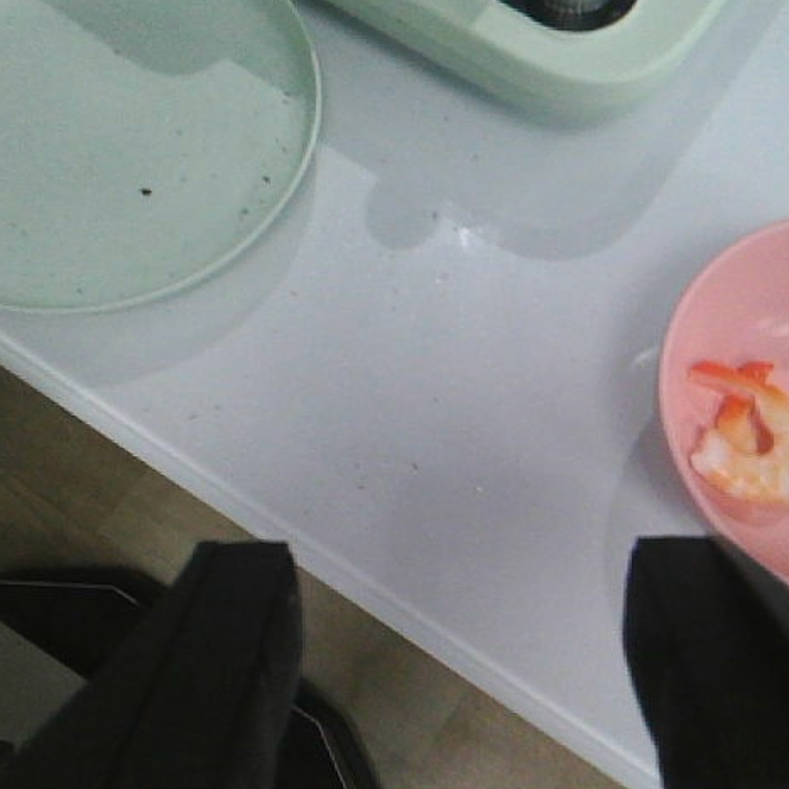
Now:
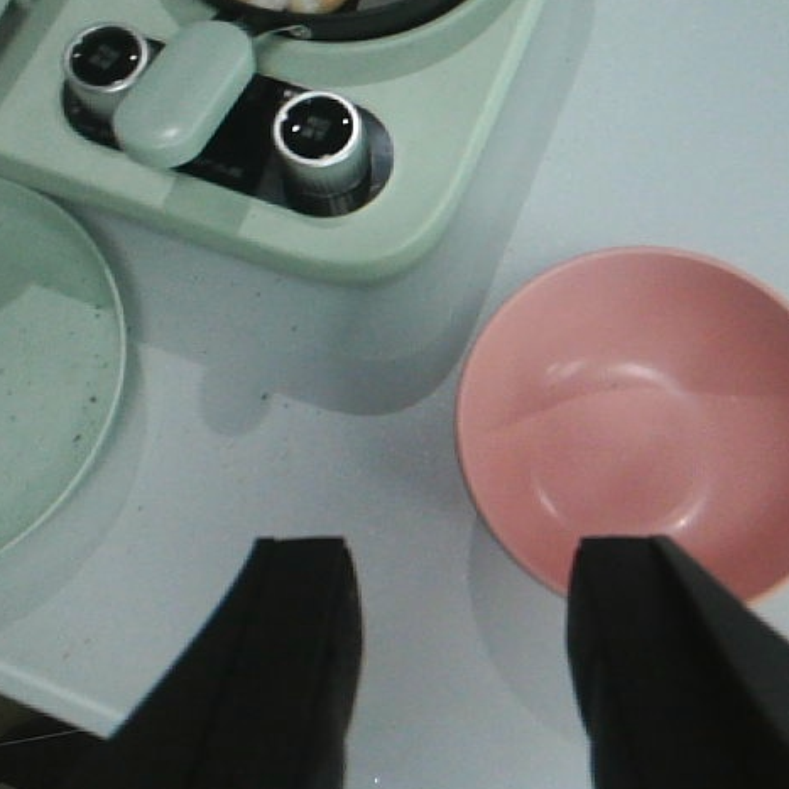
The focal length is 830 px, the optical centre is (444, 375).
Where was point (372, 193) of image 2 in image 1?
[612, 18]
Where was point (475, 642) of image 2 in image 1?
[604, 501]
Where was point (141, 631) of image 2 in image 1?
[271, 409]
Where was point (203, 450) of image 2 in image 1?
[363, 254]
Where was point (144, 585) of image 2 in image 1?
[282, 367]
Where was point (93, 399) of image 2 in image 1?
[267, 179]
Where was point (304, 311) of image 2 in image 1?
[488, 147]
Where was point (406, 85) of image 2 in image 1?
out of view
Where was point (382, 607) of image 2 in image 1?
[516, 445]
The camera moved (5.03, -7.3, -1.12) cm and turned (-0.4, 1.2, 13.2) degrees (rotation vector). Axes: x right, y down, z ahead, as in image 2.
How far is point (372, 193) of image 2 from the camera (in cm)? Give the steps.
In image 1: (612, 18)
Lens distortion: small
Without the rotation = (612, 18) rotated by (0.4, -1.2, -13.2) degrees = (508, -15)
Shift in y = -15 - 193 = -208 px
Pixels from centre = -15 - 375 = -390 px
Depth = (focal length * move down - pixels from centre * move ahead) / shift = (830 * (-7.3) - (-390) * (-1.12)) / (-208) = (-6059 - 436.8) / (-208) = -6495.8 / (-208) = 31.2 cm
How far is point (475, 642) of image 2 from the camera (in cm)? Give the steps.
In image 1: (604, 501)
Lens distortion: small
Without the rotation = (604, 501) rotated by (0.4, -1.2, -13.2) degrees = (610, 457)
Shift in y = 457 - 642 = -185 px
Pixels from centre = 457 - 375 = 82 px
Depth = (focal length * move down - pixels from centre * move ahead) / shift = (830 * (-7.3) - 82 * (-1.12)) / (-185) = (-6059 - (-91.84)) / (-185) = -5967.16 / (-185) = 32.3 cm
